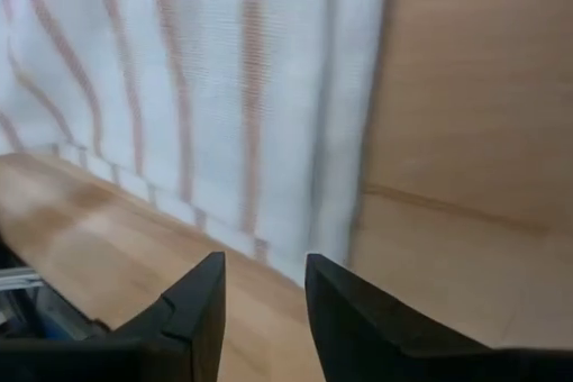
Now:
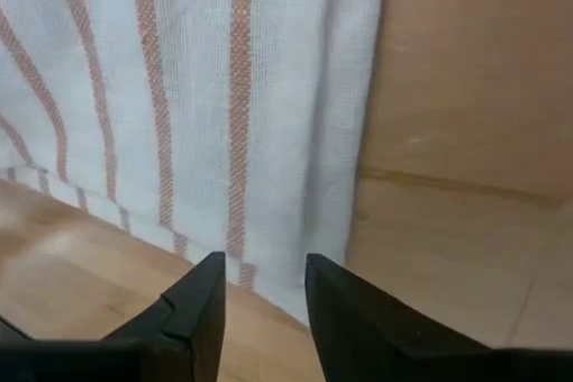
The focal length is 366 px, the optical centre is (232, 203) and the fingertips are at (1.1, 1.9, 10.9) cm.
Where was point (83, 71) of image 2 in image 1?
[113, 53]
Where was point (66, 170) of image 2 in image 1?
[101, 145]
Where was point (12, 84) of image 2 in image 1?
[52, 64]
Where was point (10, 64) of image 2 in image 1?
[50, 45]
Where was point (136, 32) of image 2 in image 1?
[157, 15]
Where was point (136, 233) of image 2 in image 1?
[161, 206]
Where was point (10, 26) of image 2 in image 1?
[48, 9]
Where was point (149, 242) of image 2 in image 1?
[173, 215]
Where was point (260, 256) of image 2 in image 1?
[272, 233]
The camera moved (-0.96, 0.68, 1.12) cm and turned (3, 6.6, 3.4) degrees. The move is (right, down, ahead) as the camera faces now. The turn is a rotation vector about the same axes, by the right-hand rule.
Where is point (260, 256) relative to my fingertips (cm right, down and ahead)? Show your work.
In image 1: (272, 233)
Lens distortion: small
With the camera's turn undone = (272, 233) rotated by (-3, -6.6, -3.4) degrees = (232, 251)
Shift in x = 232 - 260 = -28 px
Pixels from centre = 232 - 232 = 0 px
Depth = (focal length * move right - pixels from centre * move ahead) / shift = (366 * (-0.96) - 0 * 1.12) / (-28) = (-351.36 - 0) / (-28) = -351.36 / (-28) = 12.5 cm
Right of the camera = (x - centre x) * depth / focal length = (260 - 232) * 12.5 / 366 = 1.0 cm
Down from the camera = (y - centre y) * depth / focal length = (256 - 203) * 12.5 / 366 = 1.8 cm
Offset = (right, down, depth) - fingertips = (1.0, 1.8, 12.5) - (1.1, 1.9, 10.9) = (-0.1, -0.1, 1.6) cm
Is that point where the fingertips would close? maybe
